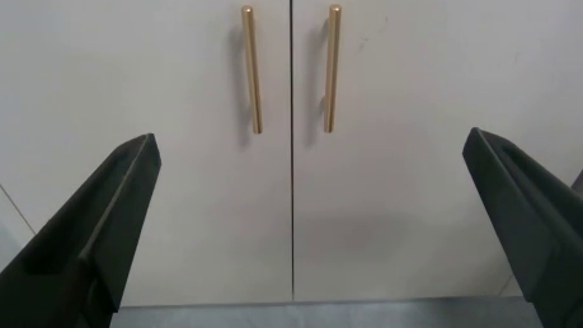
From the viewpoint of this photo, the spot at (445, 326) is 79.3cm away.
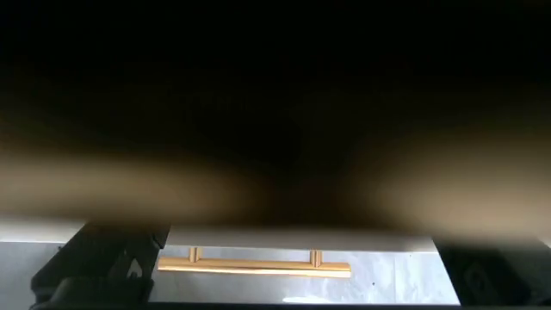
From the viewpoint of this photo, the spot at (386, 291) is 55.6cm away.
